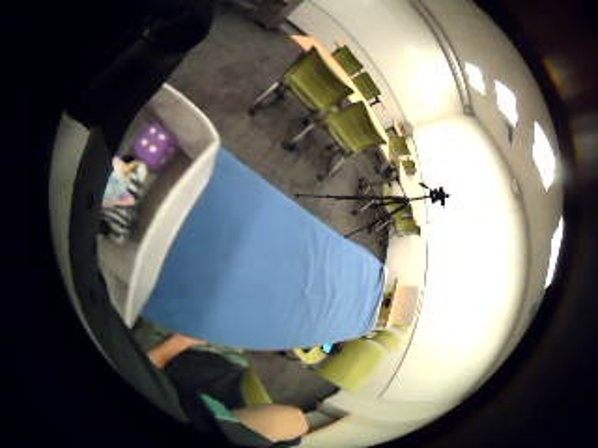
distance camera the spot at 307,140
Close to 1.31 m.

